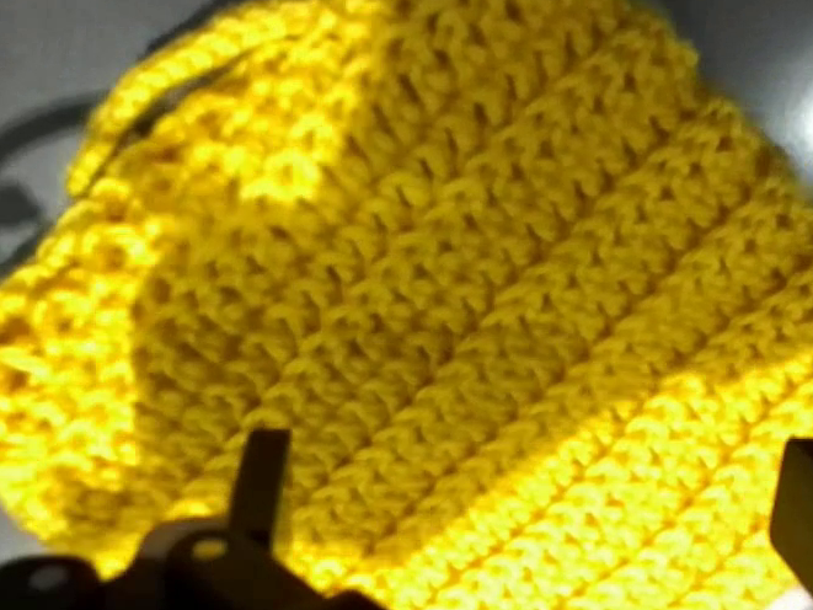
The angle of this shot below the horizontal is 74°.
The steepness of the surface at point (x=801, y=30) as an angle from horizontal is 0°.
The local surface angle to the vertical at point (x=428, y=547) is 87°.
